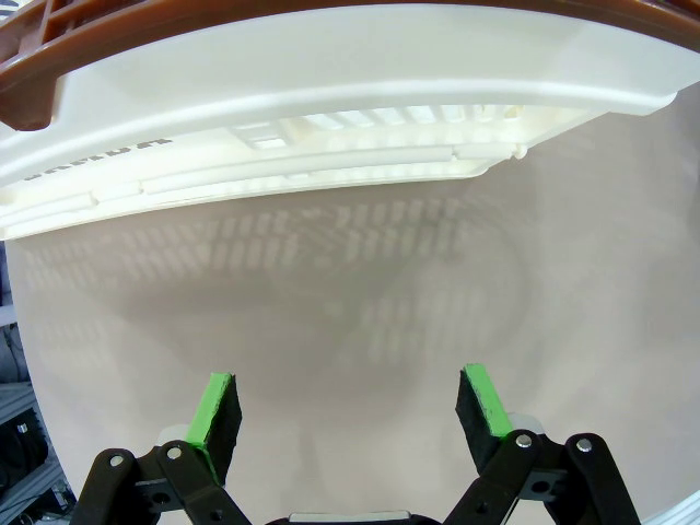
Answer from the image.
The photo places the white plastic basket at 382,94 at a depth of 2.7 in.
